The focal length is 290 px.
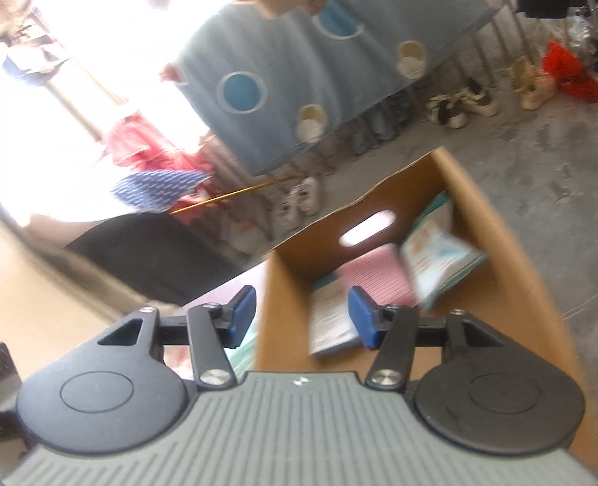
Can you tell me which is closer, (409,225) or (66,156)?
(409,225)

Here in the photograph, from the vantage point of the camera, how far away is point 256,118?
136.4 centimetres

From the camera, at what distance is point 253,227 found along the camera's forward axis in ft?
5.861

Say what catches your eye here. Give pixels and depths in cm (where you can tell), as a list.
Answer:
- white-and-blue tissue pack (436,259)
- open cardboard box (502,282): 23.6 cm
- pink soft pack (378,275)

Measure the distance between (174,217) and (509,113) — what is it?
160.2 cm

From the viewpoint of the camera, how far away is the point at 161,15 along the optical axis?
3.769ft

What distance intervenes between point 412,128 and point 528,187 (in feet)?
2.444

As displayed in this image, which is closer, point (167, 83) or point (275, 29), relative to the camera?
point (275, 29)

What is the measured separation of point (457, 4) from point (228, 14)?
1.029 metres

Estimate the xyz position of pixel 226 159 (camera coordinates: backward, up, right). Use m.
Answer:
(-1.675, 0.510, -0.445)

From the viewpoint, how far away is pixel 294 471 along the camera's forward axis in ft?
0.114

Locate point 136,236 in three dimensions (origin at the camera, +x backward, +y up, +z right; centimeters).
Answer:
(-94.1, 1.9, -59.7)

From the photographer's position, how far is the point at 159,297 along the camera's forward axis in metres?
0.924

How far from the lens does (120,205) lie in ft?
2.700

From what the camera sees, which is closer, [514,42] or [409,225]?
[409,225]

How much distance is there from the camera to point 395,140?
1.387 meters

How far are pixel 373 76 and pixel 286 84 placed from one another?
411mm

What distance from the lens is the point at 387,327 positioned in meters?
0.085
